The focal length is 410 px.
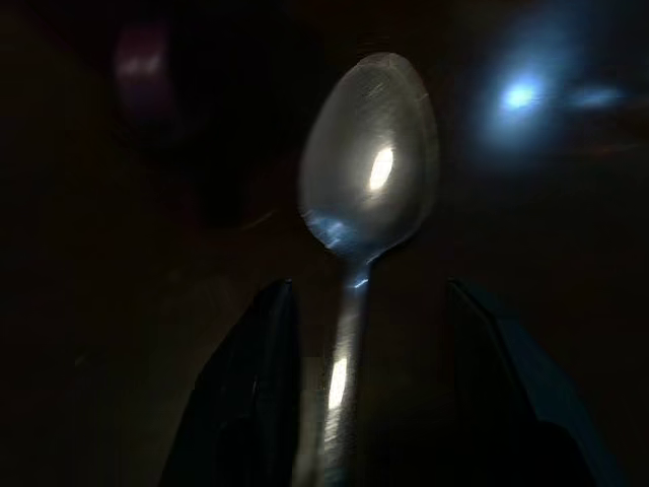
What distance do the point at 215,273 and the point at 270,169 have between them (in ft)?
0.117

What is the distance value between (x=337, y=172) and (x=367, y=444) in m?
0.067

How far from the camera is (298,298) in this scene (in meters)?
0.111

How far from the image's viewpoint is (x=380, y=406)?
0.096 metres

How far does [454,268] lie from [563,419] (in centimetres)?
5.2

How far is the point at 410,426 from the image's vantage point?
0.094 metres

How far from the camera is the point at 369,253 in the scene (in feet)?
0.358

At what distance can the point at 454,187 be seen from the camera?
123 mm

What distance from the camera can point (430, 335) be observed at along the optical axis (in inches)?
4.07

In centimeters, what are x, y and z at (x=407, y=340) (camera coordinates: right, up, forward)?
(2.2, -2.5, 10.4)

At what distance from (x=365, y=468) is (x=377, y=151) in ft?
0.251

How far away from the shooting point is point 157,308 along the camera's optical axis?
0.112m

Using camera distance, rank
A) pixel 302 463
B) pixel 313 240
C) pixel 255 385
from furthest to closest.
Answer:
pixel 313 240
pixel 302 463
pixel 255 385

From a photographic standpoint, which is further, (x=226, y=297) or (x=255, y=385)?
(x=226, y=297)

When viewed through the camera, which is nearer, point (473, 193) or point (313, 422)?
point (313, 422)

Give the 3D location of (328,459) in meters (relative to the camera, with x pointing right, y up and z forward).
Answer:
(0.002, -0.050, 0.094)

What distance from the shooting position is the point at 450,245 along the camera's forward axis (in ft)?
0.378

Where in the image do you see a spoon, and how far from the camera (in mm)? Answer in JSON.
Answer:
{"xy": [367, 174], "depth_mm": 108}
